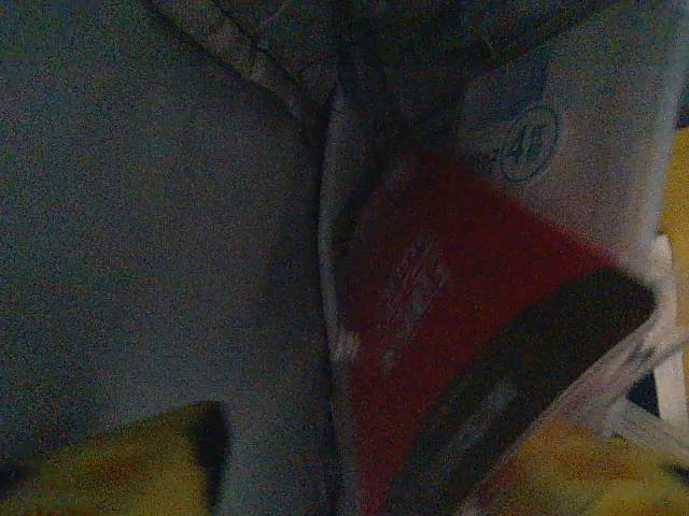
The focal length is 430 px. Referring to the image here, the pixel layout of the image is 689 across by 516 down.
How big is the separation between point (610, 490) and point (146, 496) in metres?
0.065

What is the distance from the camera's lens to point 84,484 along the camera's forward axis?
0.063m

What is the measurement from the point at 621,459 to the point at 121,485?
7.6cm

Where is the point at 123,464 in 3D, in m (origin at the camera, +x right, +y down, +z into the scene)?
(-0.037, 0.034, 0.070)

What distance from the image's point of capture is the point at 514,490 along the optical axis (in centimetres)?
6.9

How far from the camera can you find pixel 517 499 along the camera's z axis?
67 millimetres

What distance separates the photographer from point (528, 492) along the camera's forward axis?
64mm

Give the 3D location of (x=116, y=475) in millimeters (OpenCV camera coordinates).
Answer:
(-34, 32, 63)

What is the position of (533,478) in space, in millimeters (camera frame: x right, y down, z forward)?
(29, 33, 64)

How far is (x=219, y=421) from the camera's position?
0.294 feet

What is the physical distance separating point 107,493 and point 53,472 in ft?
0.039

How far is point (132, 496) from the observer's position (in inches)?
2.27

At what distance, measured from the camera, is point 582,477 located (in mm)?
61

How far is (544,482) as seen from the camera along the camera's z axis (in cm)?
6.2

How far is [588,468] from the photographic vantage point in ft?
0.222
